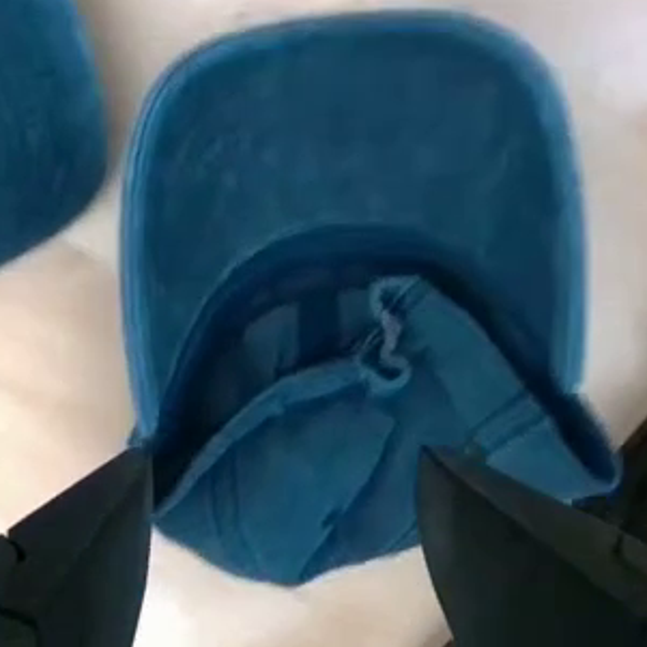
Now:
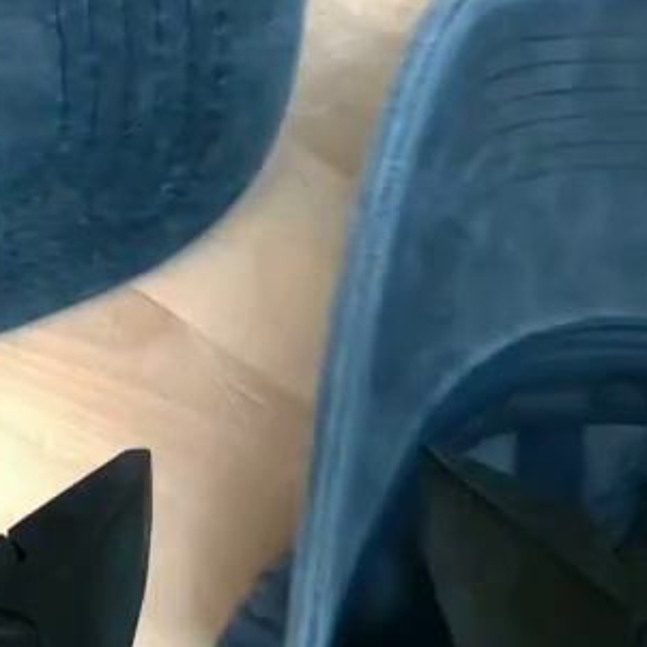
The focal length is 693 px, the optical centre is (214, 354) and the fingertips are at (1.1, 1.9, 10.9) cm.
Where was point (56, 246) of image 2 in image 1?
[6, 221]
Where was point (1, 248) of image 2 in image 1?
out of view
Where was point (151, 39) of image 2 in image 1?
[28, 111]
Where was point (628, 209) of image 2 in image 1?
[324, 153]
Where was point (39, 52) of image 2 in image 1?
out of view
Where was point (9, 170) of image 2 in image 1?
out of view
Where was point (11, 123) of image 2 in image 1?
out of view
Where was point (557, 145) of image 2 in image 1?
[271, 129]
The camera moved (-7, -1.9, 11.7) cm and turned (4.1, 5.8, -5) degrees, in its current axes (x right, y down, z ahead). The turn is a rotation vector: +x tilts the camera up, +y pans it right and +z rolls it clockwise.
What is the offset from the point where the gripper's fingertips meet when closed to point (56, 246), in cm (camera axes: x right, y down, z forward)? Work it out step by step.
In image 1: (6, 221)
Lens distortion: small
Without the rotation = (6, 221) rotated by (-4.1, -5.8, 5) degrees = (-59, 247)
Disparity in x = -59 - 56 = -115 px
Pixels from centre = -59 - 214 = -273 px
Depth = (focal length · move right - pixels from centre · move ahead) / disparity = (693 · (-7) - (-273) · 11.7) / (-115) = (-4851 - (-3194.1)) / (-115) = -1656.9 / (-115) = 14.4 cm
Right of the camera = (x - centre x) · depth / focal length = (56 - 214) · 14.4 / 693 = -3.3 cm
Down from the camera = (y - centre y) · depth / focal length = (246 - 354) · 14.4 / 693 = -2.2 cm
Offset = (right, down, depth) - fingertips = (-3.3, -2.2, 14.4) - (1.1, 1.9, 10.9) = (-4.4, -4.1, 3.5) cm
Would closing now pinch that exact spot? no
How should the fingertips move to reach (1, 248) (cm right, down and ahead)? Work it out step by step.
In image 1: out of view, so can't triangulate
Depth ≈ 13.8 cm
Right of the camera = (x - centre x) · depth / focal length = (1 - 214) · 13.8 / 693 = -4.2 cm
Down from the camera = (y - centre y) · depth / focal length = (248 - 354) · 13.8 / 693 = -2.1 cm
Offset = (right, down, depth) - fingertips = (-4.2, -2.1, 13.8) - (1.1, 1.9, 10.9) = (-5.3, -4.0, 2.9) cm
Would closing now pinch that exact spot? no
